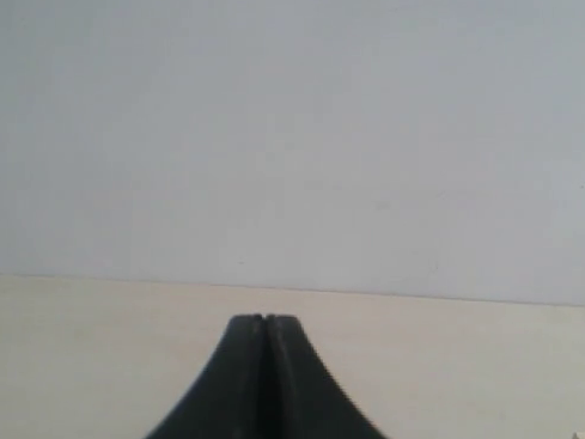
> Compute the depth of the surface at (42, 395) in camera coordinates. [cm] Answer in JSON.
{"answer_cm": 56.2}
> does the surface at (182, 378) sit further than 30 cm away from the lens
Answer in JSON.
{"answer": true}
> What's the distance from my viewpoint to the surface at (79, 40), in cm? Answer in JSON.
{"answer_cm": 64.4}
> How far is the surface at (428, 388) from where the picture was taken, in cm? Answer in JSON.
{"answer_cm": 61.6}
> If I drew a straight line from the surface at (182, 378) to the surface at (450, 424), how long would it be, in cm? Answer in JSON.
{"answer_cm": 26.2}
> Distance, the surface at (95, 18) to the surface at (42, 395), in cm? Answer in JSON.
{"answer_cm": 39.6}
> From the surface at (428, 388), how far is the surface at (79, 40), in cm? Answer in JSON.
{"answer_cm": 52.9}
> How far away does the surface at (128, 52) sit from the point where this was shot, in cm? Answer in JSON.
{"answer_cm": 65.1}
